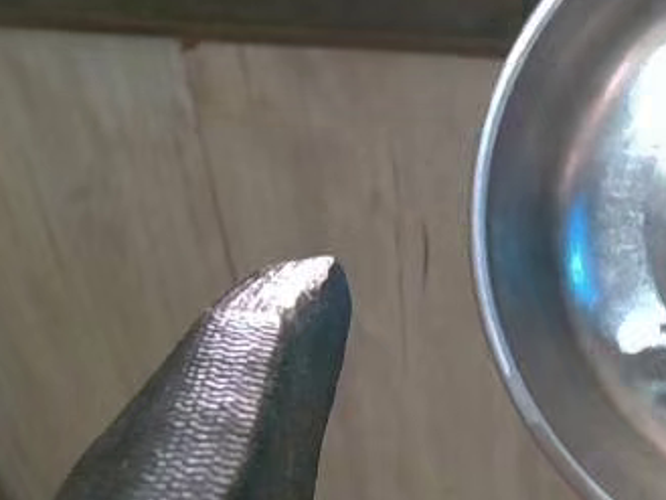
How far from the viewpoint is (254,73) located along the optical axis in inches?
23.10

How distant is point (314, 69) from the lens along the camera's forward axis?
561mm

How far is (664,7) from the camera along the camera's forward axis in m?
0.178

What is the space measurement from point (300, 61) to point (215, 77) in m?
0.075

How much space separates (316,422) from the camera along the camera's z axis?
88mm

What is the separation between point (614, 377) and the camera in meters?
0.180

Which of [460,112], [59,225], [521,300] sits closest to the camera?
[521,300]

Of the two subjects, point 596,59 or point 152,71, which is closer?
point 596,59

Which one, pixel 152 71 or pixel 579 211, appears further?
pixel 152 71

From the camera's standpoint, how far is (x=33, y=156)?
75.3 cm

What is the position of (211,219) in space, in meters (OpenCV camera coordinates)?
(-0.097, -0.025, 0.696)

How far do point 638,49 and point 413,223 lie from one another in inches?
16.58

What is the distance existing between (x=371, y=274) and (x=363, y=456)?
0.237 meters

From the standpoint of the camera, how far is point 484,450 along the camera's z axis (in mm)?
724

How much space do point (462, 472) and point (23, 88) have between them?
500 millimetres

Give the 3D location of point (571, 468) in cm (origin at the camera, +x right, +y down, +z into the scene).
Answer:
(4.7, 4.3, 15.8)

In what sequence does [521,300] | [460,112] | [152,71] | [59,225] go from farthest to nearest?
[59,225], [152,71], [460,112], [521,300]

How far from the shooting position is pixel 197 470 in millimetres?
64

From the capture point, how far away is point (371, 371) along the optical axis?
722 millimetres

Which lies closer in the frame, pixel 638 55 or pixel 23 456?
pixel 638 55

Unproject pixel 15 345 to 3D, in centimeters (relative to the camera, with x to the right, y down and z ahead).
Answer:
(-34.1, 10.3, 96.4)

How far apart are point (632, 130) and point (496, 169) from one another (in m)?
0.038

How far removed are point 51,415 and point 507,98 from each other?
3.079ft
